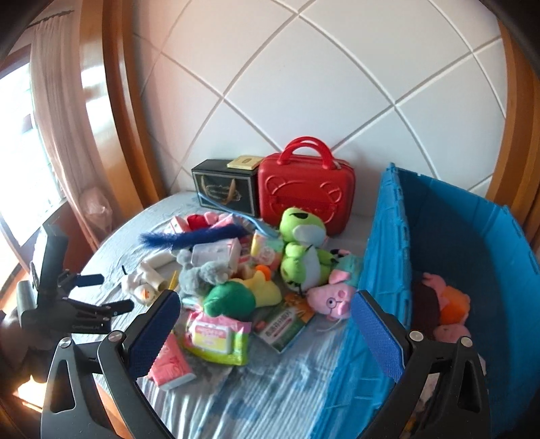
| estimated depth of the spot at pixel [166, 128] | 79 centimetres |
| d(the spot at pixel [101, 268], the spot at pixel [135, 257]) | 16 centimetres |
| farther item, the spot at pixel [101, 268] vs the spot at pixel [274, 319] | the spot at pixel [101, 268] |
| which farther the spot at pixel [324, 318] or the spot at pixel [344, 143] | the spot at pixel [344, 143] |
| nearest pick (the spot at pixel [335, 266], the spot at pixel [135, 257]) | the spot at pixel [335, 266] |
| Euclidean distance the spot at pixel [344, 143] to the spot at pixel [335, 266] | 39 centimetres |
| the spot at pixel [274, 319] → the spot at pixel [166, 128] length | 89 centimetres |
